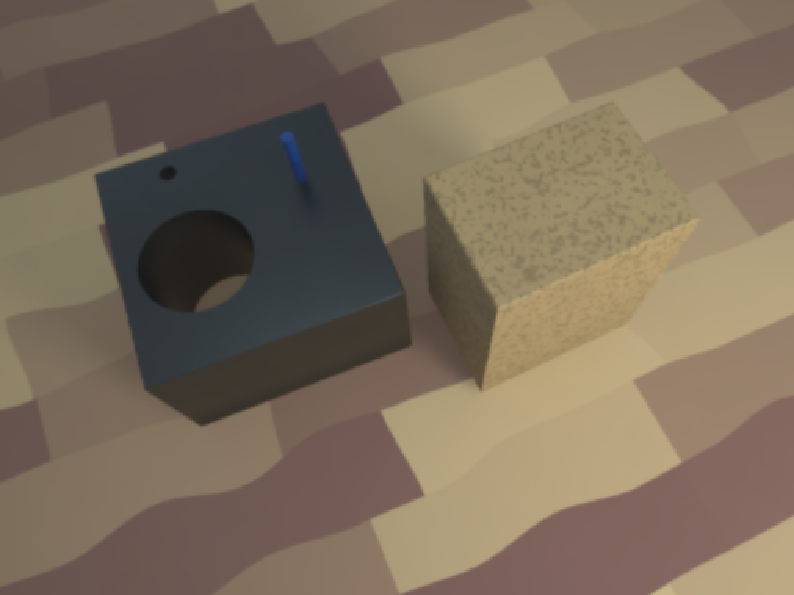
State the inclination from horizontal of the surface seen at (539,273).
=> 0 deg.
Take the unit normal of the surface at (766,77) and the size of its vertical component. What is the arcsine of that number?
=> 90 deg.
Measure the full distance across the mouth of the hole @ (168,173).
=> 0.3 inches.
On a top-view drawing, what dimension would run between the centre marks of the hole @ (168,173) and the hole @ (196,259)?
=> 1.8 inches.
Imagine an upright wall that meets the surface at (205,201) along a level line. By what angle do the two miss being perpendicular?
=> 2 deg.
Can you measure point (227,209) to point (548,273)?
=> 5.5 inches.
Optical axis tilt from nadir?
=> 24 deg.
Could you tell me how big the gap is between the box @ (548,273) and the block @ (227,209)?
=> 0.7 inches.
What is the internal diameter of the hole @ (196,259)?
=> 1.8 inches.
